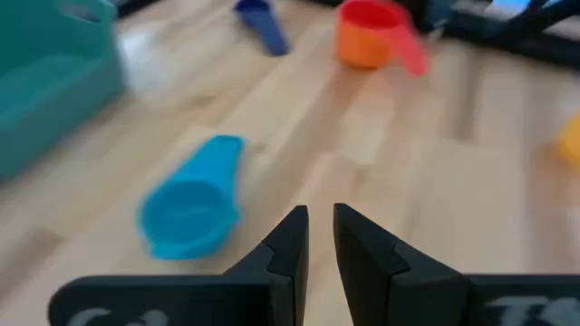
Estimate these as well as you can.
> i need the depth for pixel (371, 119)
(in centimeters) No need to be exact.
It's roughly 32 centimeters from the lens.
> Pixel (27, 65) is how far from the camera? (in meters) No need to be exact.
Around 0.33 meters.
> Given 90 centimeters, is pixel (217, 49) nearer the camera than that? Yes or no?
yes
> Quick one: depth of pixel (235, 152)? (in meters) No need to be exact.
Around 0.26 meters.
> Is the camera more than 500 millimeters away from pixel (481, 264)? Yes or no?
no
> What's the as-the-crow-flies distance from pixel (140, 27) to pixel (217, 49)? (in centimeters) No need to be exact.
Roughly 13 centimeters.
